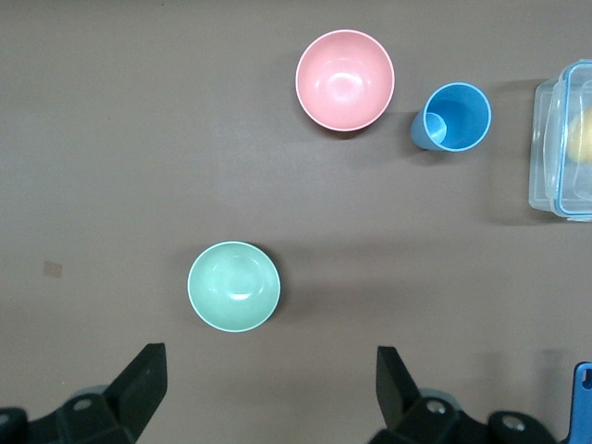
How wide does the pink bowl at <344, 71> measure?
=> It measures about 13.6 cm.
The pink bowl at <344, 71> — depth?
=> 52.3 cm.
I'd like to know the width of the green bowl at <233, 281>.
=> Something like 13.7 cm.
Work out how far the green bowl at <233, 281> is from the camera's viewpoint.
=> Maybe 57.2 cm.
